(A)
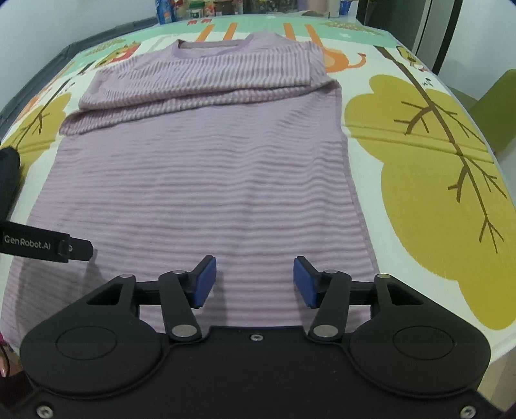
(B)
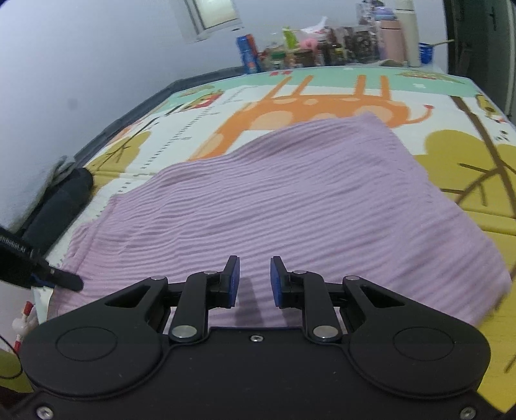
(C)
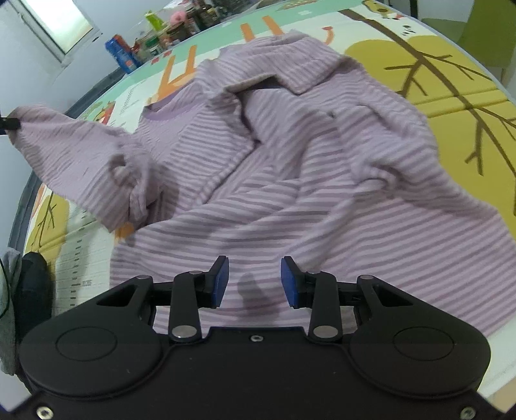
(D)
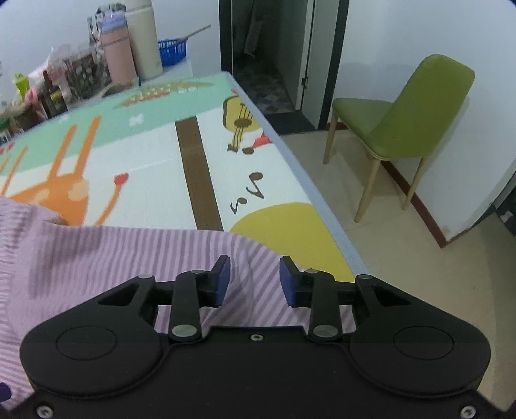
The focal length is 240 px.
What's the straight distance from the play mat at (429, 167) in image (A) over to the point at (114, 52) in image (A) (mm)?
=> 818
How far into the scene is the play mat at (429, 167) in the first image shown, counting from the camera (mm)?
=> 242
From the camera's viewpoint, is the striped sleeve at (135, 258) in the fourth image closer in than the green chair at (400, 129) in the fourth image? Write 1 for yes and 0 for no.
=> 1
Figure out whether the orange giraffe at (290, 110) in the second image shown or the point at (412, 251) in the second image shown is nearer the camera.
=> point at (412, 251) in the second image shown
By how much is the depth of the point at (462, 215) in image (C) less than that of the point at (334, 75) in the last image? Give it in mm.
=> 1242
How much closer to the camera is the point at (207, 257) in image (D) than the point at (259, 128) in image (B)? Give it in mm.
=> 216
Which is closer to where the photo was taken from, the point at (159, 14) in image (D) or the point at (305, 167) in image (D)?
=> point at (159, 14) in image (D)
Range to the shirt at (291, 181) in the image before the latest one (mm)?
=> 211
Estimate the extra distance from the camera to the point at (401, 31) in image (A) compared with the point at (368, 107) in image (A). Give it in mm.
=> 1247
